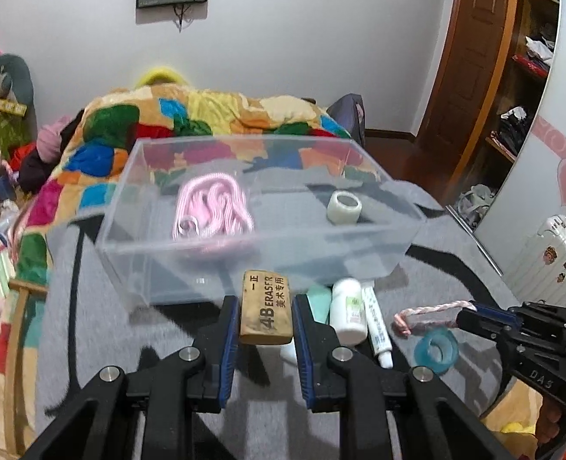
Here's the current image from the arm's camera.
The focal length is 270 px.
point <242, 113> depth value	0.795 m
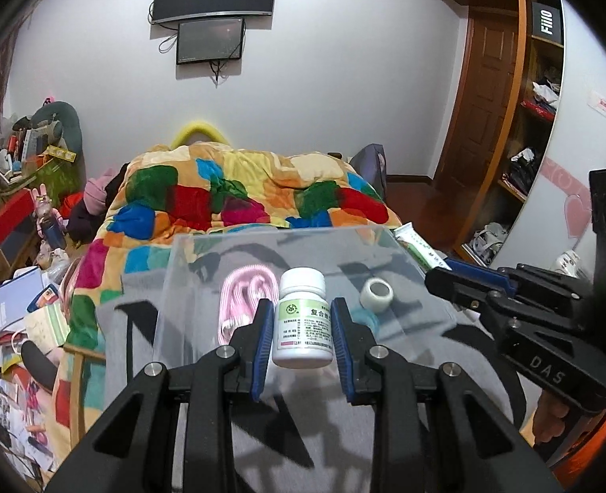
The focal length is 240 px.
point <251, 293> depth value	0.260 m
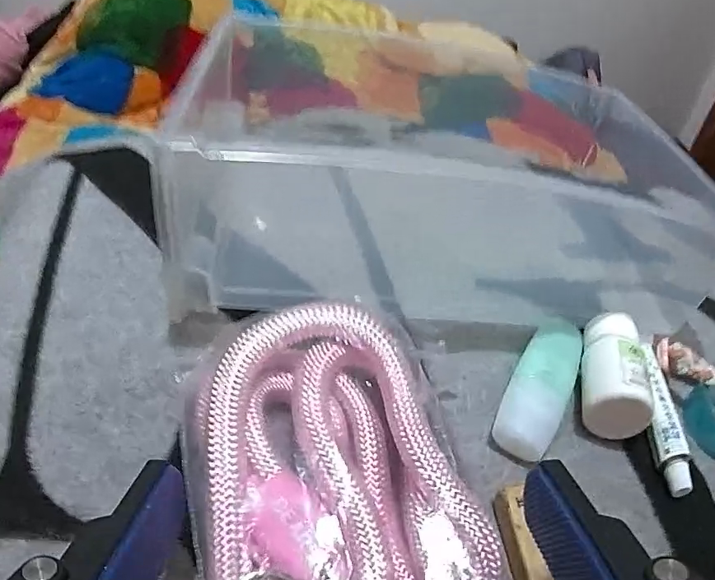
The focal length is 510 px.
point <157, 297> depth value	0.192 m
